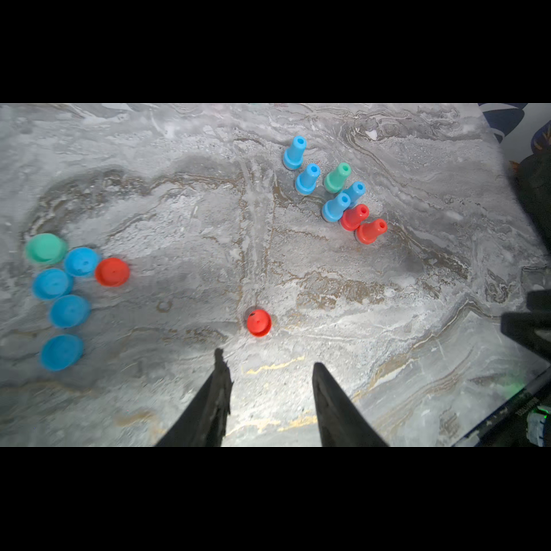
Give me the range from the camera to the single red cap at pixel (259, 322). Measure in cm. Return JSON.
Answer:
{"estimate_cm": 20.5}
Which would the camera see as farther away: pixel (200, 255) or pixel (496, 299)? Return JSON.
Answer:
{"estimate": "pixel (496, 299)"}
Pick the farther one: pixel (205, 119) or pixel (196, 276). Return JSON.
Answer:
{"estimate": "pixel (205, 119)"}
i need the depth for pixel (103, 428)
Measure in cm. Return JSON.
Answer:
{"estimate_cm": 16.3}
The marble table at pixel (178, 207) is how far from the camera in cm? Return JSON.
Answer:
{"estimate_cm": 21.4}
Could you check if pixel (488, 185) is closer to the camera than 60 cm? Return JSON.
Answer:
{"estimate": true}
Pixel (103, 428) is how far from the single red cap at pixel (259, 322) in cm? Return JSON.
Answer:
{"estimate_cm": 15.3}
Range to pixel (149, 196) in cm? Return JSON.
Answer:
{"estimate_cm": 21.0}
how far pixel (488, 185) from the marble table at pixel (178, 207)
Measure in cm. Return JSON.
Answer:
{"estimate_cm": 49.9}
